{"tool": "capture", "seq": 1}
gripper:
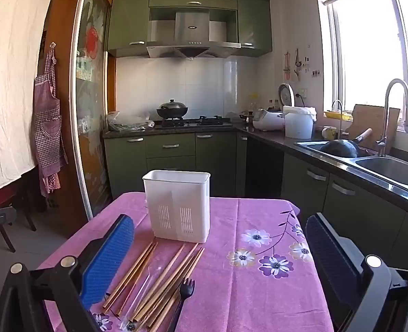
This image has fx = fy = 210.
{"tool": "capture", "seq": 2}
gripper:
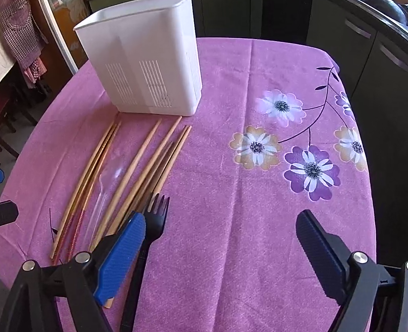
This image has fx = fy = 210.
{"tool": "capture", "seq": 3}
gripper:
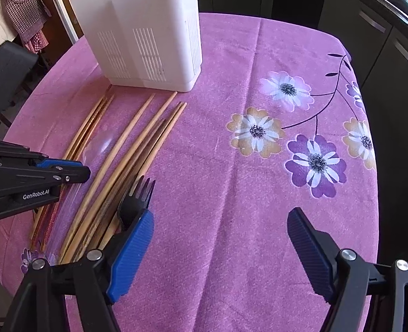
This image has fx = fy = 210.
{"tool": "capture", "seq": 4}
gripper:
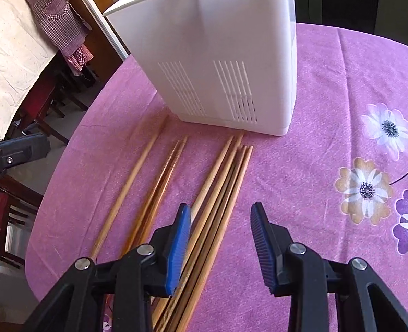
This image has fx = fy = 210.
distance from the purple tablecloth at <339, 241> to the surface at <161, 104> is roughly 10.4in
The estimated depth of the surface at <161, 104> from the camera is 11.0in.
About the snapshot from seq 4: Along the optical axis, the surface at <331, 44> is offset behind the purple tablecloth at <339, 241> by 3.8in.
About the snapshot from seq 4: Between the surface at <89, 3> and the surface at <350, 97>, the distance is 48.2in.
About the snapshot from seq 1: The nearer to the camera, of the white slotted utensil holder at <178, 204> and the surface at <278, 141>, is the white slotted utensil holder at <178, 204>.
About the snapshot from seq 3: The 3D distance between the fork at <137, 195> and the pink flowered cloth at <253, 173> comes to 4.4in.
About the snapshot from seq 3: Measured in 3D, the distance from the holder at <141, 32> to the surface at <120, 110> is 4.2in.
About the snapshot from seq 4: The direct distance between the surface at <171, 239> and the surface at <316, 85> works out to 9.2in.
